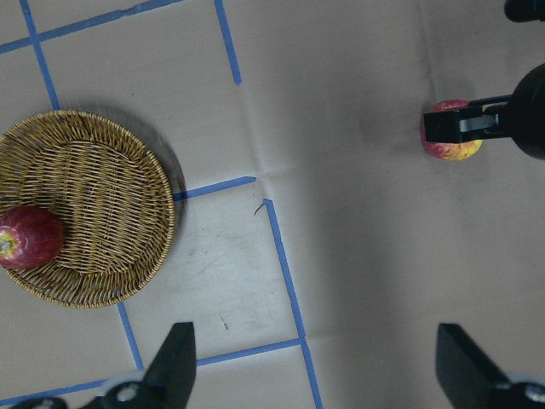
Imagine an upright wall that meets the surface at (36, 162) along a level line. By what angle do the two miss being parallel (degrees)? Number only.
82
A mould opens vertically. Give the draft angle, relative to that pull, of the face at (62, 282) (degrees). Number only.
65
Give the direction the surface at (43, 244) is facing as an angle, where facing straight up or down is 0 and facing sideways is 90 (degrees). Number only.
68
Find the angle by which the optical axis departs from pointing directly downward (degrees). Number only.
11
